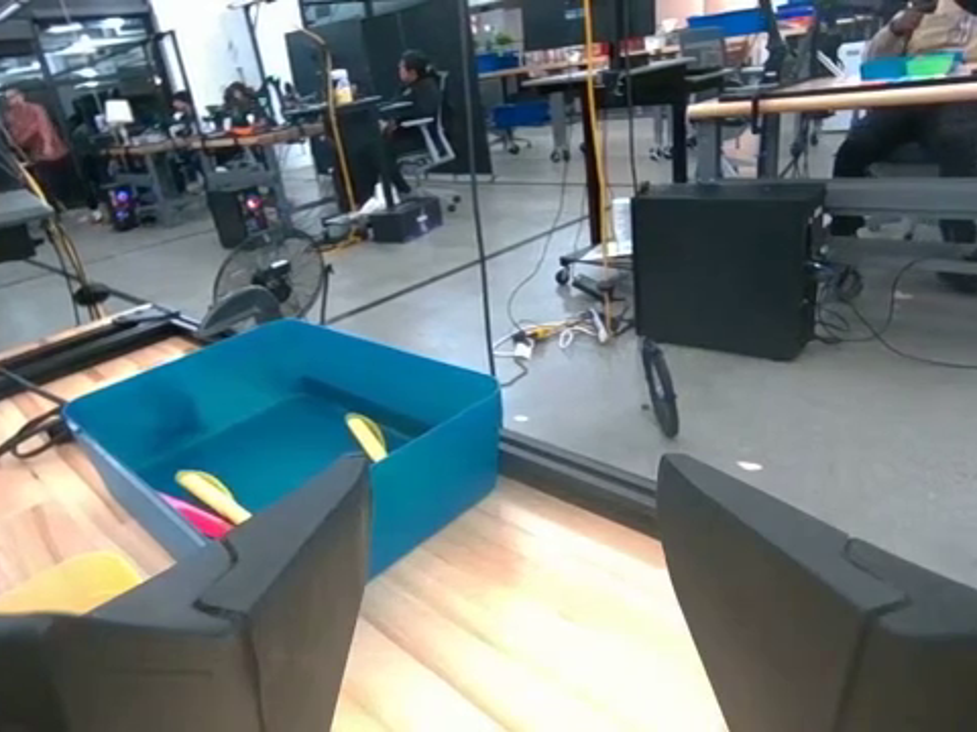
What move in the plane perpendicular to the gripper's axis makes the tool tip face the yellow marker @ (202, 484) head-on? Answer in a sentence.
Slide 6.9 inches to the left and 6.4 inches down.

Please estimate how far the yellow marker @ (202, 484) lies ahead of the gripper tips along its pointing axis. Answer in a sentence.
It's 10.9 inches.

